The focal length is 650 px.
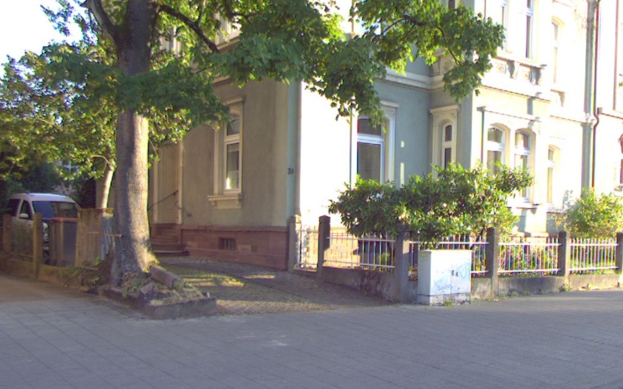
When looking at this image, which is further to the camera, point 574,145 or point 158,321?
point 574,145

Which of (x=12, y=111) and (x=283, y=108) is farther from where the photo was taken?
(x=283, y=108)

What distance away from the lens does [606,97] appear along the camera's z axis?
22.8 m

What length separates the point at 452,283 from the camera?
38.9ft

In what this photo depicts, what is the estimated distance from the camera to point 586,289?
1441 centimetres

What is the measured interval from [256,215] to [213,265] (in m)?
1.66

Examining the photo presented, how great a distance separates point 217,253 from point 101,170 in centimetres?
481

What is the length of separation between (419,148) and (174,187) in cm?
798

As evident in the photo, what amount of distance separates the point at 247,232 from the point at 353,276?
160 inches

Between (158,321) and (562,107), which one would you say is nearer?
(158,321)

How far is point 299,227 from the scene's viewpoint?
14.3m

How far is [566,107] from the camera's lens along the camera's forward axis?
2115cm

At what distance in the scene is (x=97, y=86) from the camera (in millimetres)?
8941

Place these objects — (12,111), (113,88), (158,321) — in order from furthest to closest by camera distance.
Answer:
(12,111) > (113,88) > (158,321)

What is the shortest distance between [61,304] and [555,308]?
8189 mm

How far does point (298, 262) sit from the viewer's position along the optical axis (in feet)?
46.8

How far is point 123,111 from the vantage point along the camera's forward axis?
1027 centimetres

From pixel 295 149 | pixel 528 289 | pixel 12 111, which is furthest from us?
pixel 295 149

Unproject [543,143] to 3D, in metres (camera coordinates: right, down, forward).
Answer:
(6.51, -1.37, 18.27)

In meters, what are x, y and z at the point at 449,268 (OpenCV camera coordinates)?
(2.52, 1.32, 11.79)

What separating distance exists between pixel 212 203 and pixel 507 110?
26.7 ft

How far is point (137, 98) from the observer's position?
29.2 feet

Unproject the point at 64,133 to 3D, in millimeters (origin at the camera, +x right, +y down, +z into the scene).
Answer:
(-5450, -1276, 14606)
